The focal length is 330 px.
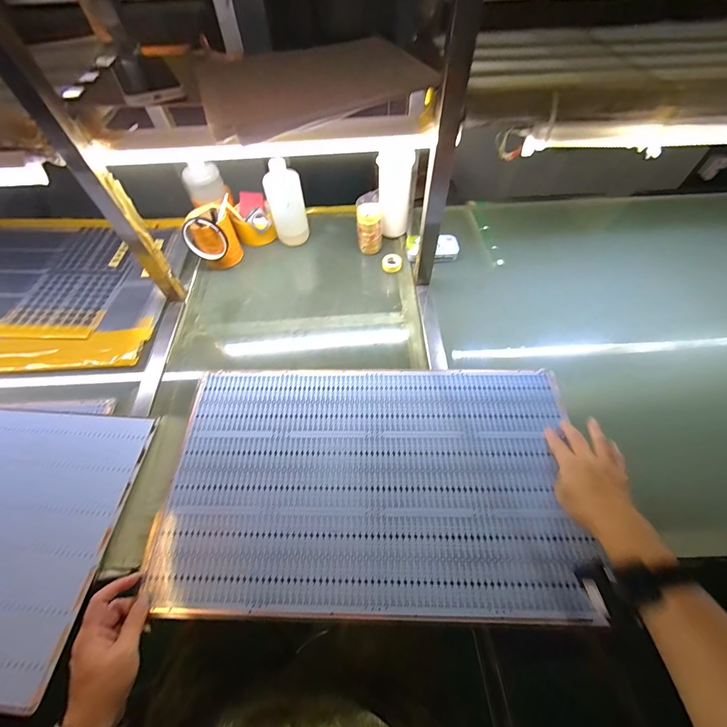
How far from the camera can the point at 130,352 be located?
589 millimetres

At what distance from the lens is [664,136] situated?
1.486 ft

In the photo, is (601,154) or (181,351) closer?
(181,351)

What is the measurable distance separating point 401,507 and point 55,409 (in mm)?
576

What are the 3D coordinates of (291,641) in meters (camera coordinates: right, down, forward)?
(-0.104, 0.398, 0.467)

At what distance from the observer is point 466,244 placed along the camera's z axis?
995mm

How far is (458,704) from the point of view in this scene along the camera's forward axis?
0.762 metres

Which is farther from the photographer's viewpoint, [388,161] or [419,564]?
[388,161]

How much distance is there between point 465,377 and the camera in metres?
0.560

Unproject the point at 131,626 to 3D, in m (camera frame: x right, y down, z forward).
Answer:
(-0.266, 0.302, 0.373)

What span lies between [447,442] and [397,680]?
30.8 cm

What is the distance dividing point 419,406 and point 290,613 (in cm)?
32.4

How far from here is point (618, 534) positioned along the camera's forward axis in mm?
342

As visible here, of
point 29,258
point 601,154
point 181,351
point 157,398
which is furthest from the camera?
point 601,154

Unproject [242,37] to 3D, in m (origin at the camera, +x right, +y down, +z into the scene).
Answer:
(-0.404, -1.086, 1.106)

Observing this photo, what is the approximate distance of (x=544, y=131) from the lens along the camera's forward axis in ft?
1.449

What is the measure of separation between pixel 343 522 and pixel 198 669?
11.18 inches

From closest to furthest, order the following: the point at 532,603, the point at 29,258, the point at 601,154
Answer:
the point at 532,603 → the point at 29,258 → the point at 601,154

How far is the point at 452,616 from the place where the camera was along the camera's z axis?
15.21 inches

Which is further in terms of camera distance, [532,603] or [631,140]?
[631,140]

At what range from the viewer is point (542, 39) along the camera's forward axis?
517mm

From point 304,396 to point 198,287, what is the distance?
0.355m

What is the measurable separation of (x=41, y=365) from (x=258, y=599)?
1.784 ft
